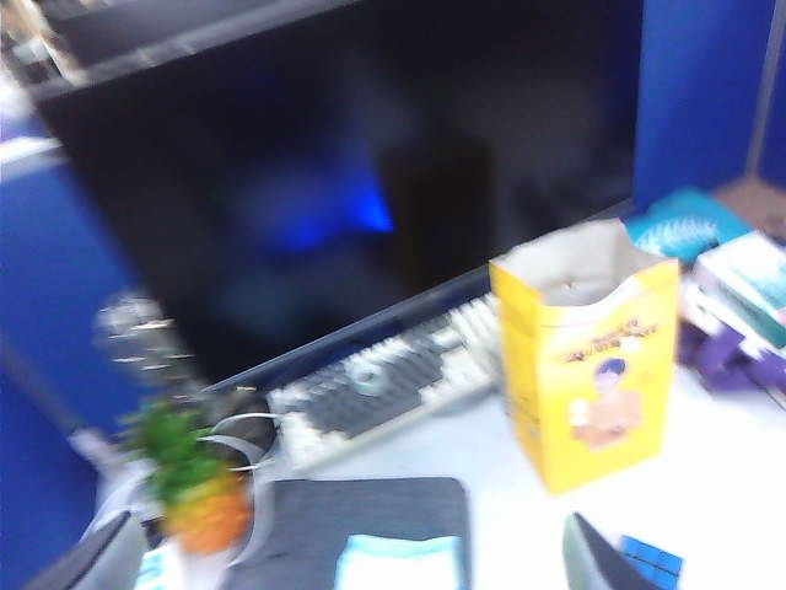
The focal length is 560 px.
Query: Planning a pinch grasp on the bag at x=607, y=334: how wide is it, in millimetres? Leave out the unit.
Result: 177
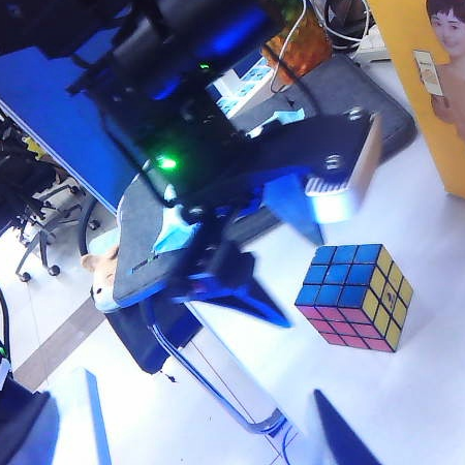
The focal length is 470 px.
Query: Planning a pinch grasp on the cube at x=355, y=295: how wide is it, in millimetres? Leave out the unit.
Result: 81
